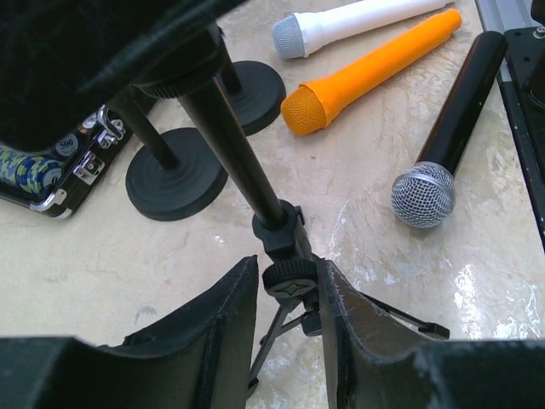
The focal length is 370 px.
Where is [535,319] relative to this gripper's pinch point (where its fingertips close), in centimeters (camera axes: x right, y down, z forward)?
(18.9, 6.0, 10.3)

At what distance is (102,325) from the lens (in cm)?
33.5

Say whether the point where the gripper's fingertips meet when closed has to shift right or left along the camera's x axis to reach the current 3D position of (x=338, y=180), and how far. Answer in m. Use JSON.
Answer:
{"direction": "right", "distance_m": 0.058}

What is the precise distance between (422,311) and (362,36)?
0.34 metres

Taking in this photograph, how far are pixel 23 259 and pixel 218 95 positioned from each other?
0.40m

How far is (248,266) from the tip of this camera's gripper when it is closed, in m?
0.02

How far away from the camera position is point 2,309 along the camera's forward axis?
0.37 metres

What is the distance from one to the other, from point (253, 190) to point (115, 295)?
0.28 m

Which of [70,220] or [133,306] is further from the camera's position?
[70,220]

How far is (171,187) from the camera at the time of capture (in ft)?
1.23

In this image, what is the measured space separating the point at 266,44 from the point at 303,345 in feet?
1.22

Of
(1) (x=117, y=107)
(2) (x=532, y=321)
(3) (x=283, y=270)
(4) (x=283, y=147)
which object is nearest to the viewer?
(3) (x=283, y=270)

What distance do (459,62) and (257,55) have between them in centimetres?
24.2

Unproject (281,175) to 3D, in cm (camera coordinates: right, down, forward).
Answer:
(1.0, -2.9, 36.9)

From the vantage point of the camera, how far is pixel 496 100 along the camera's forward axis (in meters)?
0.35

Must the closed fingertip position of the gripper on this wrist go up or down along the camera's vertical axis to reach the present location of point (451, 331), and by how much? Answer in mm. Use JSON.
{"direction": "down", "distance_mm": 70}

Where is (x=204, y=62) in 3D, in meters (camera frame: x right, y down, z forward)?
(-0.013, -0.027, 0.072)

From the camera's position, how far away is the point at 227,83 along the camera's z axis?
0.41 metres

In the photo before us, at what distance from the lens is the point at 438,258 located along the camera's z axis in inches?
11.46

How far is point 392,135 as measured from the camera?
362mm

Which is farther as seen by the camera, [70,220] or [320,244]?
[70,220]

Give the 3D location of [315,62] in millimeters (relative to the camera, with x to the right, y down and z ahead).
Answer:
(53, -171, 438)

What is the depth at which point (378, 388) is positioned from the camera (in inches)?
1.89

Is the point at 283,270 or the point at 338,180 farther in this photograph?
the point at 338,180

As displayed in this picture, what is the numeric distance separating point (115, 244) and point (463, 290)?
0.32 meters

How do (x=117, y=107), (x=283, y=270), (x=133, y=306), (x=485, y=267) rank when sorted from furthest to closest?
(x=133, y=306)
(x=117, y=107)
(x=485, y=267)
(x=283, y=270)

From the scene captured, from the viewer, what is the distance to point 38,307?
0.36 meters
